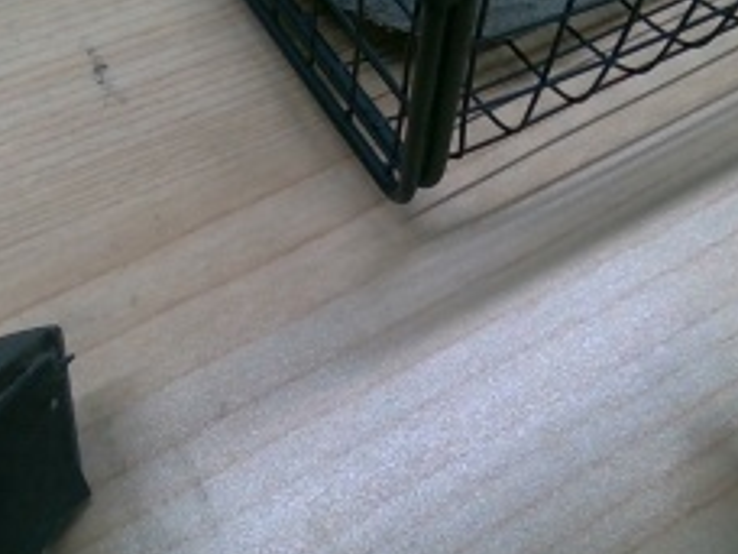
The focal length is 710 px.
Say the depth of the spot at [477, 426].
101 mm

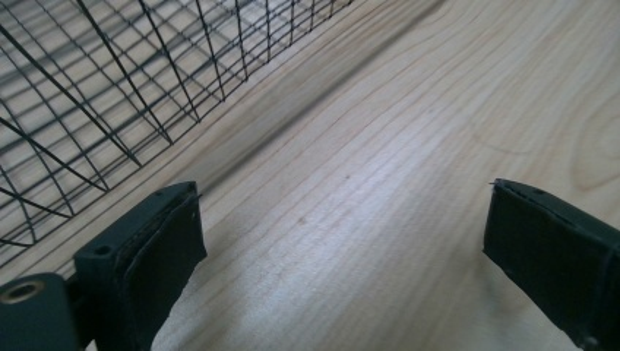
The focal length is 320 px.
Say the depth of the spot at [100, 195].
115 mm

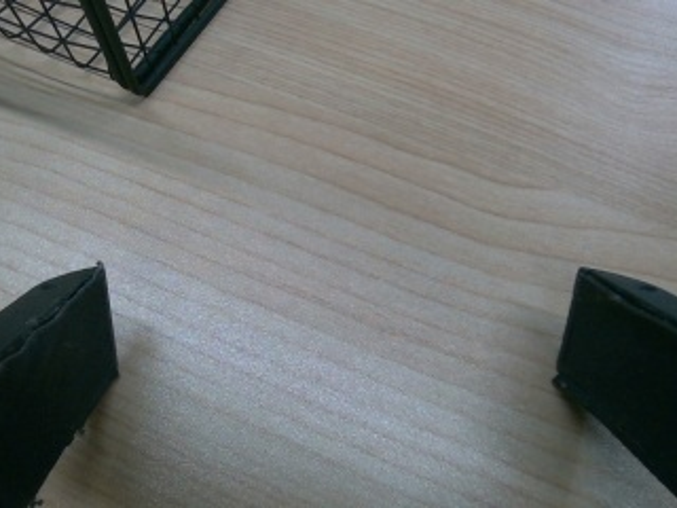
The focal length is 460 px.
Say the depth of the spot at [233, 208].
112 mm

